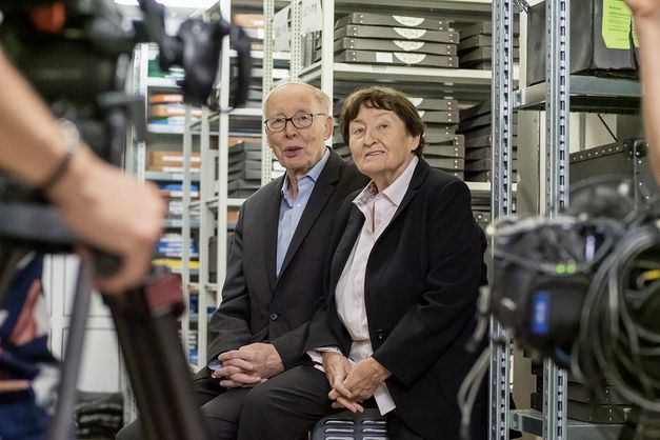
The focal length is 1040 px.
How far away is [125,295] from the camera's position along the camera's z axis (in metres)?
1.08

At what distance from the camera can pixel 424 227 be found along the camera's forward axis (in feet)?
9.43

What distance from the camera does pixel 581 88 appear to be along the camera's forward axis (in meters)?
2.64

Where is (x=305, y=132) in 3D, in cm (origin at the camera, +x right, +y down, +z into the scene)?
(-8, -29, 339)

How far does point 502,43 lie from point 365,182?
716 mm

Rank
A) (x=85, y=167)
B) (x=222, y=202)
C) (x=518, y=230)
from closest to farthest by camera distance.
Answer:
(x=85, y=167), (x=518, y=230), (x=222, y=202)

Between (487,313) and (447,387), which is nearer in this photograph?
(487,313)

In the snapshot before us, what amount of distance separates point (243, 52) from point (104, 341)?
5061 millimetres

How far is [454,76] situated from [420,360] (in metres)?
1.73

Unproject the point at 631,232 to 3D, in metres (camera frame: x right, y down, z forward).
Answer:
(0.31, 0.01, 1.08)

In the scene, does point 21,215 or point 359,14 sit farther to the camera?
point 359,14

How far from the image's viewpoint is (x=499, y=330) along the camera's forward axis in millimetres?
2773

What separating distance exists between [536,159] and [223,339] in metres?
1.16

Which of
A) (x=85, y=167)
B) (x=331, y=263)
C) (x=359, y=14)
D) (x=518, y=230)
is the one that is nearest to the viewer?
(x=85, y=167)

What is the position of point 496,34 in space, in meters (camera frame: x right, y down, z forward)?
(0.45, -0.51, 2.82)

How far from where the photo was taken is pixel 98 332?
20.2 ft

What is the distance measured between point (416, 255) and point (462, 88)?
1788 millimetres

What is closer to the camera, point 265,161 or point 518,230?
point 518,230

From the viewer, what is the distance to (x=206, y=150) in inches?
212

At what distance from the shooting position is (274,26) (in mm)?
4328

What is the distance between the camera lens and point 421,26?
13.7 feet

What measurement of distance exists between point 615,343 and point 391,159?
1999 mm

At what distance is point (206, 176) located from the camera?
534cm
